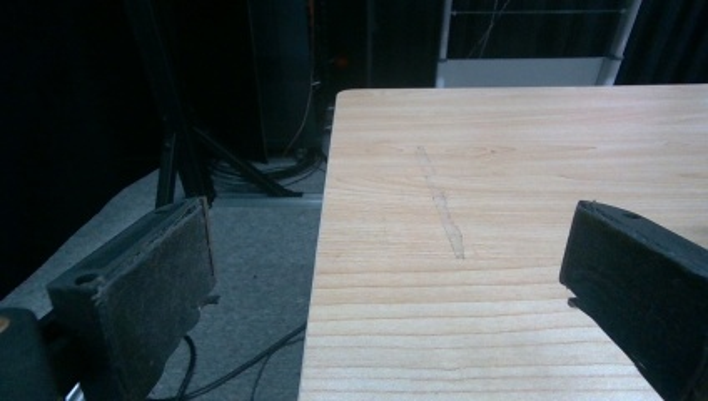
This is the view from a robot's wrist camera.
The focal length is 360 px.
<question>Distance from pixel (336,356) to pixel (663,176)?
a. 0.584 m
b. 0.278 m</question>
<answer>b. 0.278 m</answer>
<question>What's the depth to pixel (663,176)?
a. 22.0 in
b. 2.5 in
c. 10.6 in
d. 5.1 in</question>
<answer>c. 10.6 in</answer>
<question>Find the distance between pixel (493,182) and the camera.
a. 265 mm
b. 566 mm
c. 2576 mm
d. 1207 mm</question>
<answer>a. 265 mm</answer>
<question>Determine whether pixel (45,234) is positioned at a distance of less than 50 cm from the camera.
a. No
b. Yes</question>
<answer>a. No</answer>
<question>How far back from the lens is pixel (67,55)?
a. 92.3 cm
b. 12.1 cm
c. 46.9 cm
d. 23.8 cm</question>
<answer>a. 92.3 cm</answer>
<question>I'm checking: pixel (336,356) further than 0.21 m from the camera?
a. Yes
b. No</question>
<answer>b. No</answer>
